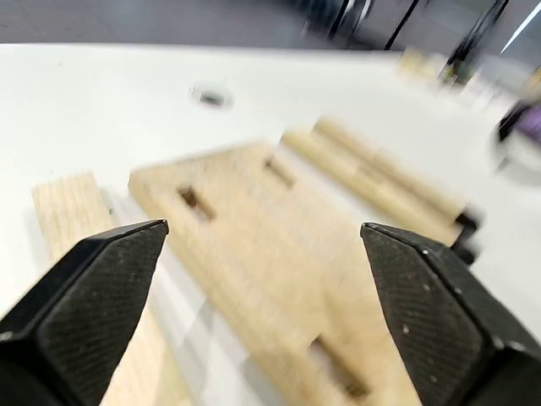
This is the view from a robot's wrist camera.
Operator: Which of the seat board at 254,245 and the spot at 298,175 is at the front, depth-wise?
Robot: The seat board at 254,245.
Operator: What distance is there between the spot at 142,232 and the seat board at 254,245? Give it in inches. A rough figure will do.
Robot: 4 inches.
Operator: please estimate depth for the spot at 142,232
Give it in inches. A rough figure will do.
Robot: 3 inches.
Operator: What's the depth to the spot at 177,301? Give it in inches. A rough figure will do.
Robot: 7 inches.
